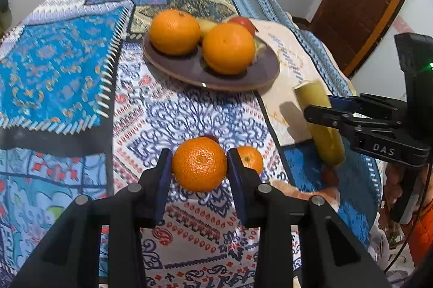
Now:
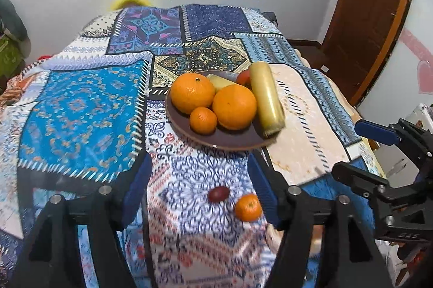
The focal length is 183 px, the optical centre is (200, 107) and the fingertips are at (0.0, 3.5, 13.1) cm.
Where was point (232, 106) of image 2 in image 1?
[226, 44]
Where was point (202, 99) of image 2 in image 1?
[187, 34]
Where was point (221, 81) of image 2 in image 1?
[209, 23]
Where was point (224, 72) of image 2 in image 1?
[211, 20]
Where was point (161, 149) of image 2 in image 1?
[135, 93]
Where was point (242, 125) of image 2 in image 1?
[234, 69]
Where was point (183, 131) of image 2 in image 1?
[163, 68]
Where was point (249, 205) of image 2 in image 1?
[245, 159]
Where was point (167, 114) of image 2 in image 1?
[145, 54]
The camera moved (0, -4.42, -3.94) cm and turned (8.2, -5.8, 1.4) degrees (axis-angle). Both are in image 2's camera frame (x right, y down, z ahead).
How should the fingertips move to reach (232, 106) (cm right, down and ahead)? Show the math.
Same point in image 1: (226, 44)
Lens distortion: too large to triangulate
Depth ≈ 23.6 cm
Right of the camera = (x − centre x) × depth / focal length = (232 − 200) × 23.6 / 183 = 4.1 cm
Down from the camera = (y − centre y) × depth / focal length = (106 − 107) × 23.6 / 183 = -0.1 cm
Offset = (right, down, depth) − fingertips = (4.1, -0.1, 23.6) − (0.0, 3.5, 13.1) = (4.1, -3.6, 10.5) cm
Would the fingertips close on that exact spot? no
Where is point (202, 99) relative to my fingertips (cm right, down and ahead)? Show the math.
Same point in image 1: (187, 34)
Lens distortion: too large to triangulate
Depth ≈ 25.3 cm
Right of the camera = (x − centre x) × depth / focal length = (202 − 200) × 25.3 / 183 = 0.3 cm
Down from the camera = (y − centre y) × depth / focal length = (99 − 107) × 25.3 / 183 = -1.1 cm
Offset = (right, down, depth) − fingertips = (0.3, -1.1, 25.3) − (0.0, 3.5, 13.1) = (0.3, -4.6, 12.2) cm
Would the fingertips close on that exact spot? no
